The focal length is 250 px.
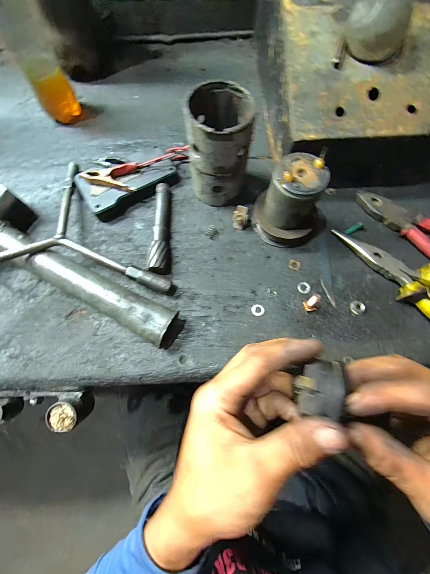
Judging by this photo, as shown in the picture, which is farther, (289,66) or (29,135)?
(29,135)

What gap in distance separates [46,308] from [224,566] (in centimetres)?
30.3

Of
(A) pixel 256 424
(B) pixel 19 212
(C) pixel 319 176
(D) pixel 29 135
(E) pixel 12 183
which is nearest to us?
(A) pixel 256 424

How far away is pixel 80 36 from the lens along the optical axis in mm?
372

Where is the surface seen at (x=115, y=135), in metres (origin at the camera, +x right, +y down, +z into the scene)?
(-0.150, -0.227, 0.370)

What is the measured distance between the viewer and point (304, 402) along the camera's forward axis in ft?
0.564

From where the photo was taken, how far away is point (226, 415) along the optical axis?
170 mm

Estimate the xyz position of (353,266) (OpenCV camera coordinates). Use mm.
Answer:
(165, -25, 294)

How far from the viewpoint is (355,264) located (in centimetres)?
29.5

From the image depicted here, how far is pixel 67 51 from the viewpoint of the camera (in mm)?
371

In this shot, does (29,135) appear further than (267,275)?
Yes

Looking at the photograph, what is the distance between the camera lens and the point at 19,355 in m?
0.259

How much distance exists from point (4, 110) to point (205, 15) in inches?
14.69

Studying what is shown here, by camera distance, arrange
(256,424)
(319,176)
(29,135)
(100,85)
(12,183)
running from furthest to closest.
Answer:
(100,85), (29,135), (12,183), (319,176), (256,424)

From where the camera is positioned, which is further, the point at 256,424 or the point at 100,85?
the point at 100,85

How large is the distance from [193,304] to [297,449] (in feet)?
0.554

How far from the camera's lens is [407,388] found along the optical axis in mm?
145

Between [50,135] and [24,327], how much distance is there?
0.287 meters

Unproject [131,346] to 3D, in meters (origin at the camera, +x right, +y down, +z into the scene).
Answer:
(-0.088, 0.063, 0.262)

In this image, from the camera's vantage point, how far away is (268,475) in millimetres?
148

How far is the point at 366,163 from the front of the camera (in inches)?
12.61

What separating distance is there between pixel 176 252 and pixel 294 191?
0.148 meters

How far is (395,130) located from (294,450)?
31.9 centimetres
